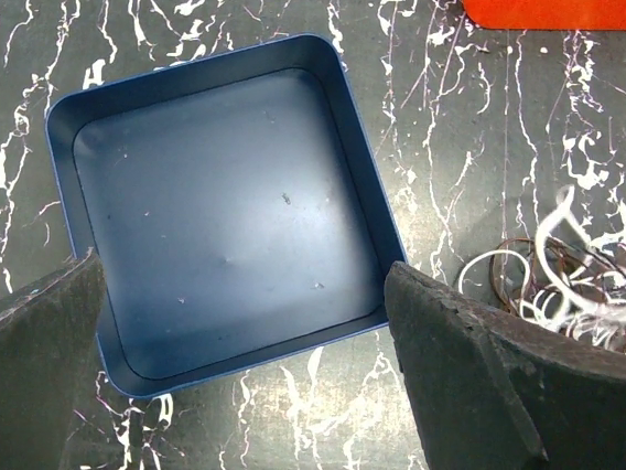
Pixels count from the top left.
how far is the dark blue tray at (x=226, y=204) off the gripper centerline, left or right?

1.3 cm to the left

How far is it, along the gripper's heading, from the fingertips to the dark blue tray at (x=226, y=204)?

around 13.4 cm

